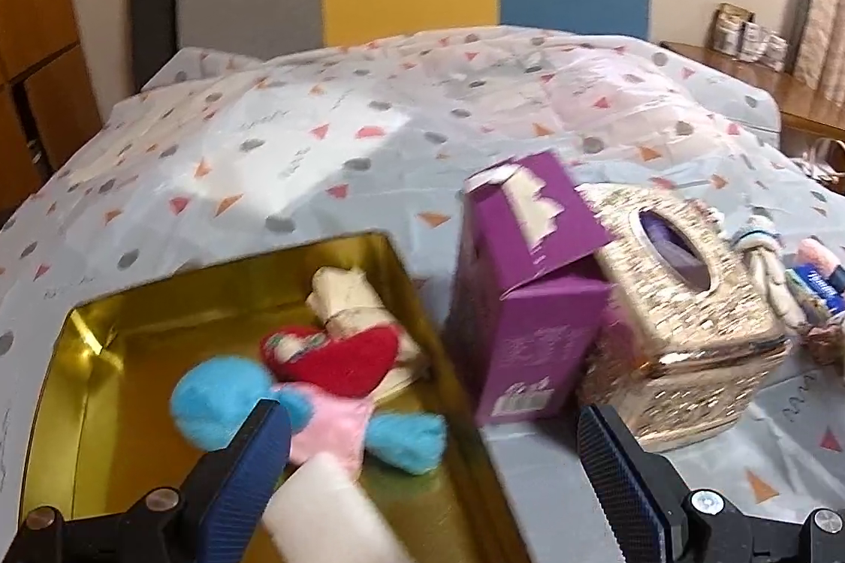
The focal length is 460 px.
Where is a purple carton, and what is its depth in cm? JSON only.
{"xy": [530, 289], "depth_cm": 21.0}
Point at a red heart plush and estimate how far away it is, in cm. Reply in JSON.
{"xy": [300, 353], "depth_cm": 25.6}
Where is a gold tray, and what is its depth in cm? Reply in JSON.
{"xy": [108, 442], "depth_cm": 26.2}
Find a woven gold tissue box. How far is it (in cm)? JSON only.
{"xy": [689, 344], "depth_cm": 20.8}
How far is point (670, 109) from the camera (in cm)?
57.9
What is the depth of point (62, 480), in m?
0.219
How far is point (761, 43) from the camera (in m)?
1.077
